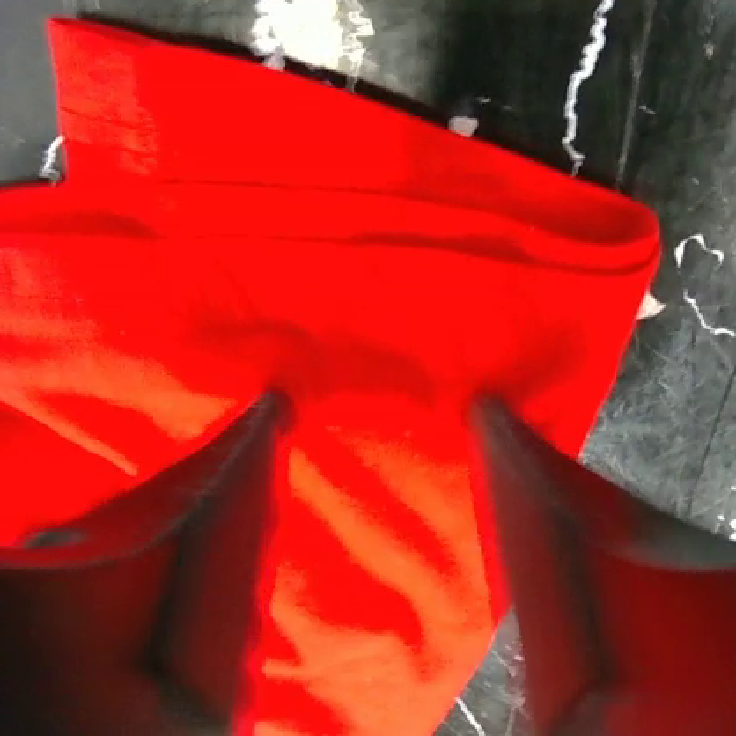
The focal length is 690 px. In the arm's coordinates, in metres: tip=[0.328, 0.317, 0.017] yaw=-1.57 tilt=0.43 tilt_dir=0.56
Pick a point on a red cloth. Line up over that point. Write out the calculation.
Red cloth: at (256, 229)
Spot straight below the gripper: (377, 410)
Error right in the image ≈ -0.025 m
Error up in the image ≈ 0.038 m
Image right, in the arm's axes = (cos(yaw), sin(yaw)) = (cos(-1.57), sin(-1.57)) = (0.001, -1.000)
Image up, in the arm's axes = (-sin(yaw), cos(yaw)) = (1.000, 0.001)
Move = error right × image right + error up × image up = -0.025 × (0.001, -1.000) + 0.038 × (1.000, 0.001) = (0.038, 0.025) m
Goal = tip + move = (0.328, 0.317) + (0.038, 0.025) = (0.366, 0.342) m
Distance to move = √(0.038² + 0.025²) = 0.045 m
Lined up already (within 0.02 m)? 0.045 ≥ 0.02, so no
